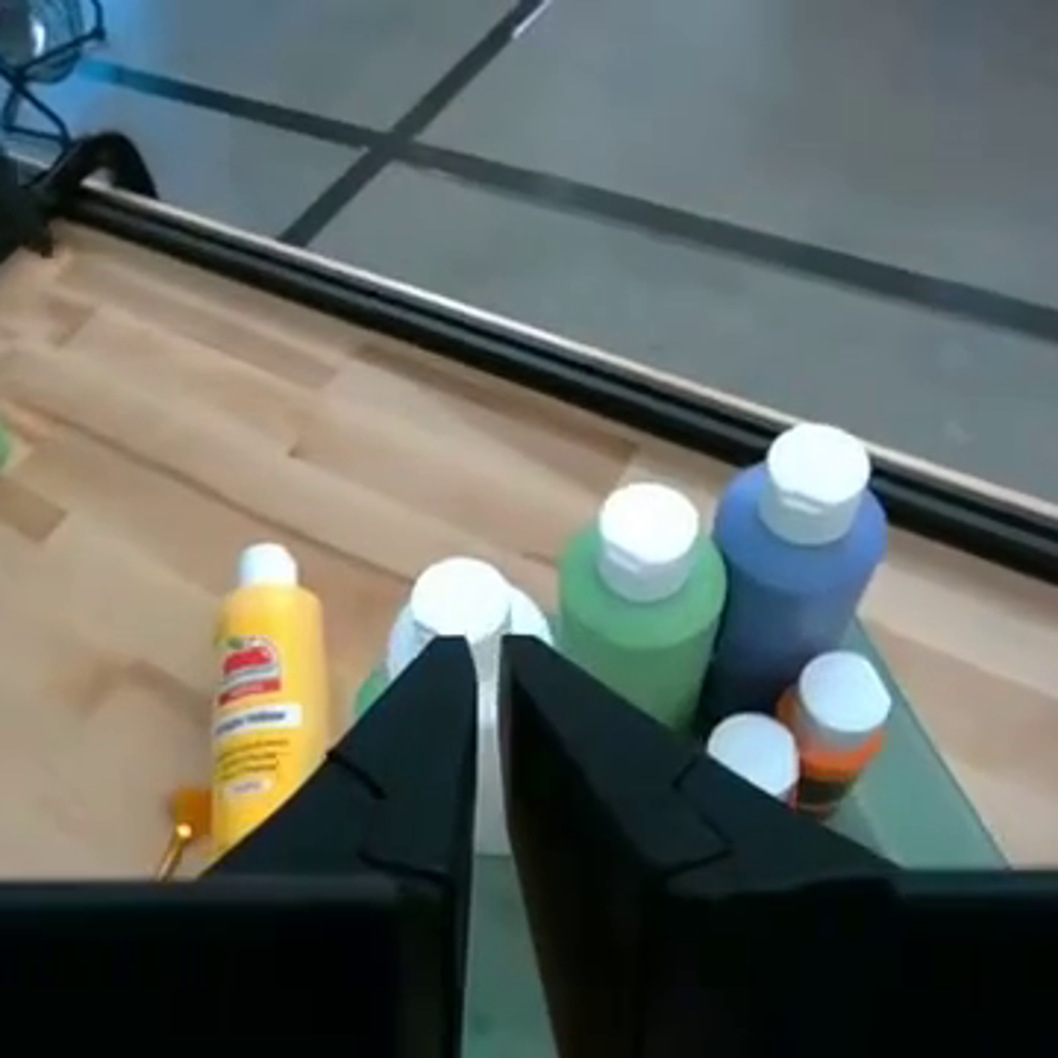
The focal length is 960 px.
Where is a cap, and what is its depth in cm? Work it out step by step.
Position in the image: (818, 456)
Edge pixels: (793, 542), (831, 428)
Size in pixels = √((831 − 793)² + (542 − 428)²) = 120 px
True size ≈ 3.4 cm
Distance from the camera = focal length × true size / size in pixels = 960 × 3.4 / 120 = 27.2 cm
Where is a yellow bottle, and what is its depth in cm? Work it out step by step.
Position in the image: (271, 730)
Edge pixels: (216, 699), (327, 699)
Size in pixels = 327 − 216 = 111 px
True size ≈ 4.5 cm
Distance from the camera = focal length × true size / size in pixels = 960 × 4.5 / 111 = 38.9 cm
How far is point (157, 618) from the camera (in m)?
0.468
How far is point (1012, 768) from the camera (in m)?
0.370
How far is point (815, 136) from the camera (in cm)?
192.9
